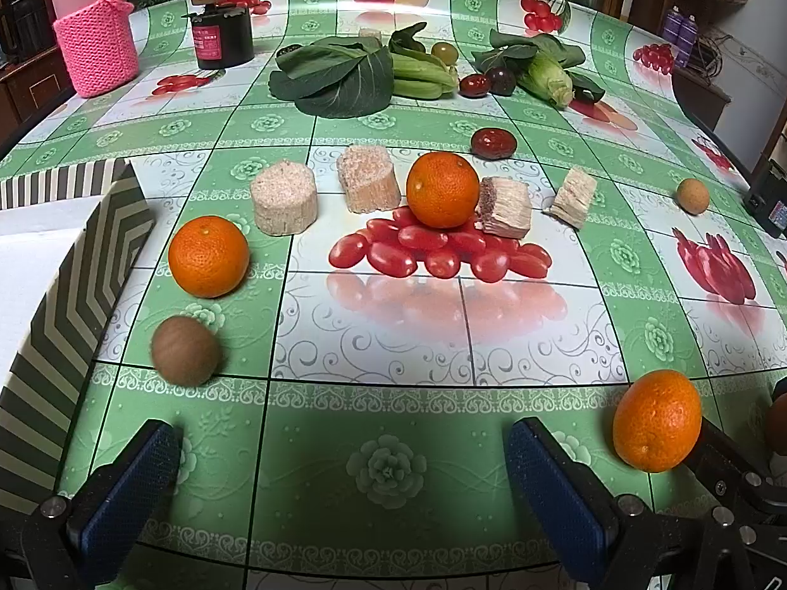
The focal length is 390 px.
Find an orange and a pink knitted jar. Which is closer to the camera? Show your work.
Orange: pixel (207, 256), depth ~ 13.0 cm
Pink knitted jar: pixel (95, 36), depth ~ 24.7 cm
Comparison: 13.0 < 24.7
Closer to the camera: orange
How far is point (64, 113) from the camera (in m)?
0.285
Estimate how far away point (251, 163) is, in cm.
19.7
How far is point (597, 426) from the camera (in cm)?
11.1
